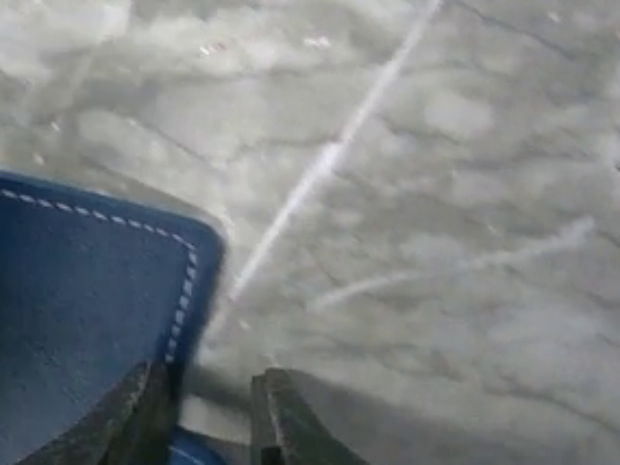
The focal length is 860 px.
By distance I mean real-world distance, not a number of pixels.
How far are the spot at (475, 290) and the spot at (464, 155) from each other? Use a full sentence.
Going straight from the spot at (475, 290) to the spot at (464, 155) covers 0.022 m.
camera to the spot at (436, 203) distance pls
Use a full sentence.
The distance between the lens and the spot at (436, 203) is 0.138 m.
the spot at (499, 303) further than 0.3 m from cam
no
